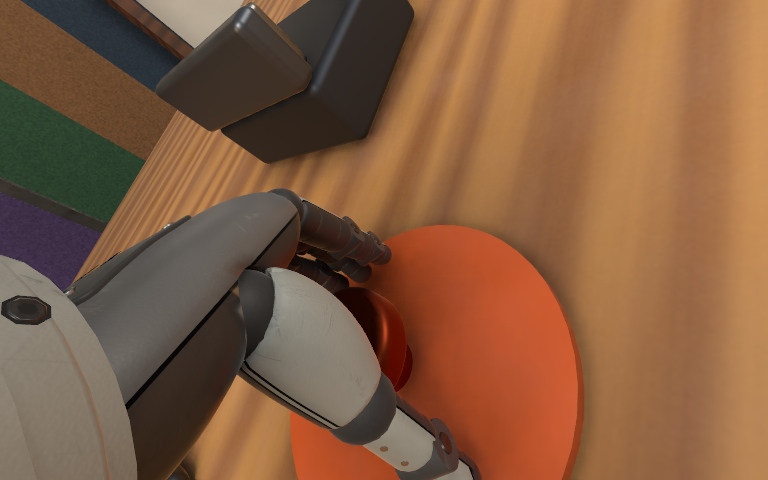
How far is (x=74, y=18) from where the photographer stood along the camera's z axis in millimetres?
1220

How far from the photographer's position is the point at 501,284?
150mm

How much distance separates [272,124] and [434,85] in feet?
0.433

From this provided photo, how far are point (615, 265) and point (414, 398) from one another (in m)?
0.091

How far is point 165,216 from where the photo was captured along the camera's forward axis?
541mm

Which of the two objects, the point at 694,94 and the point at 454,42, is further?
the point at 454,42

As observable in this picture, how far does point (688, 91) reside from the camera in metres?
0.149

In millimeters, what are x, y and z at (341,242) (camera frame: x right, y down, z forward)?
(-16, 1, 143)

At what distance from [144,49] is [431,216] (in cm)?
161.9

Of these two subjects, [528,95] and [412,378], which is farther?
[528,95]

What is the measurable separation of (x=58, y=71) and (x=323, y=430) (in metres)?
1.567

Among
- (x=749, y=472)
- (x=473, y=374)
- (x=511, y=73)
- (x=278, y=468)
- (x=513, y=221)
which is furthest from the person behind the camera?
(x=511, y=73)

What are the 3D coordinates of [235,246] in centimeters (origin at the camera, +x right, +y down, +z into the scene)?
(-3.1, 0.1, 7.8)

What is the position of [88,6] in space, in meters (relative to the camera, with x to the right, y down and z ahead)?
(-0.986, -0.779, 1.247)

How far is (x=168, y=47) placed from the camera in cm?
136.7

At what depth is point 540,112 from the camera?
19.1 centimetres

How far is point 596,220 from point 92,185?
5.075ft

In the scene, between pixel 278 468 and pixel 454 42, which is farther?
pixel 454 42

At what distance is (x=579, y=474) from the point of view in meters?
0.117

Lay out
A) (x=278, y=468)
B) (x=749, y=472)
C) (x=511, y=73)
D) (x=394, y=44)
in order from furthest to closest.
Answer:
(x=394, y=44)
(x=511, y=73)
(x=278, y=468)
(x=749, y=472)

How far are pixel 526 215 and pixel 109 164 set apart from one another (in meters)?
1.531

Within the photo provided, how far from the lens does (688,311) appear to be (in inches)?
4.64

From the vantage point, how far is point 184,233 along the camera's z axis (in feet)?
0.250
